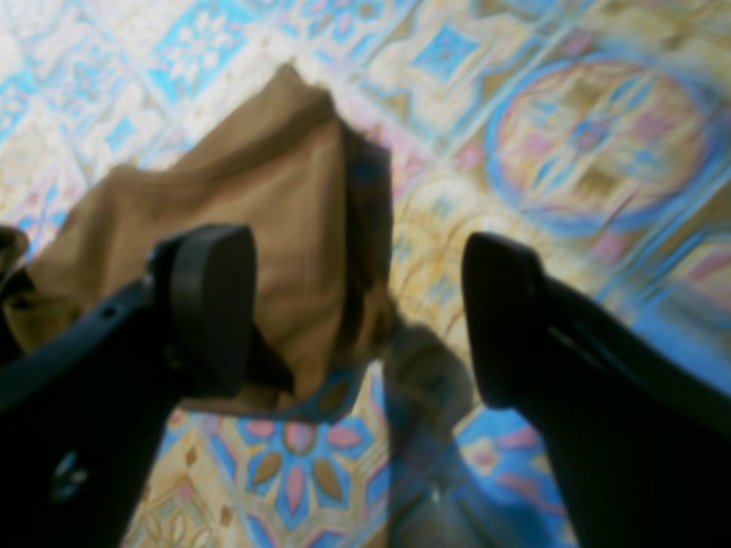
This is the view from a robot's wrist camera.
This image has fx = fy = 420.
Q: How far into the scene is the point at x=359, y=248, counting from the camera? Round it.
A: About 8 inches from the camera.
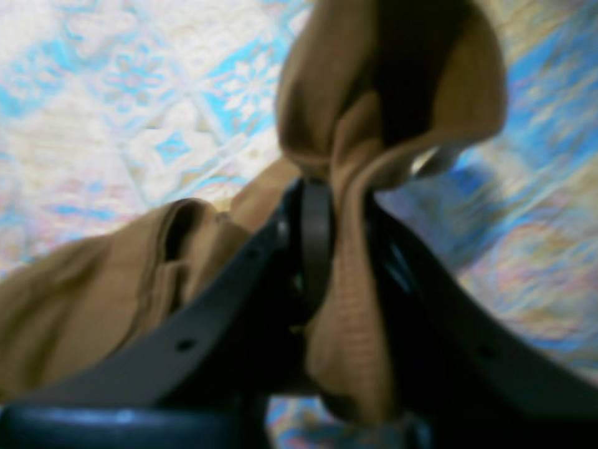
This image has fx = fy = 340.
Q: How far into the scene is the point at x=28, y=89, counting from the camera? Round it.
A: About 15 inches from the camera.
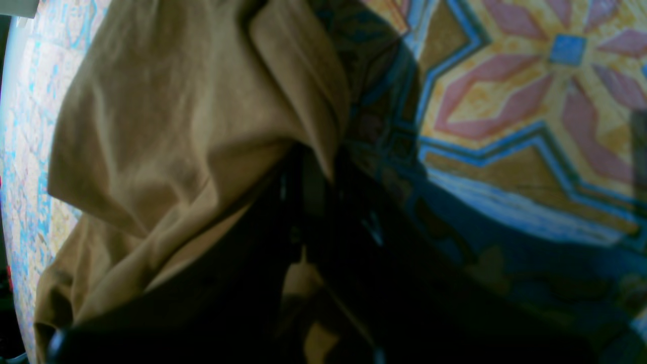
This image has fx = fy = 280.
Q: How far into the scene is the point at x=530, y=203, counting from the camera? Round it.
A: About 3 inches from the camera.
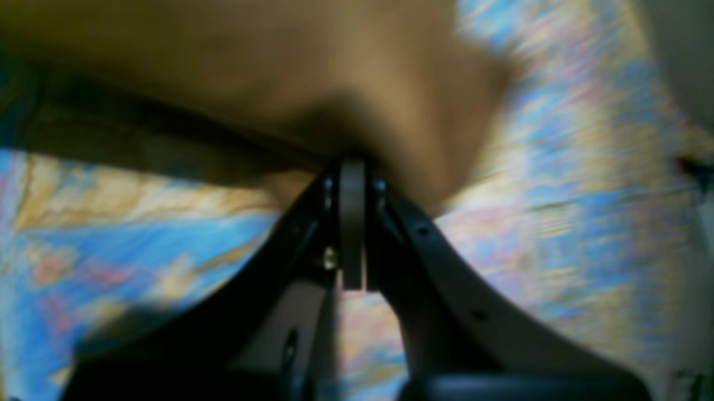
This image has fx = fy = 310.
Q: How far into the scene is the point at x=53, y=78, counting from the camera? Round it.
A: About 4 inches from the camera.
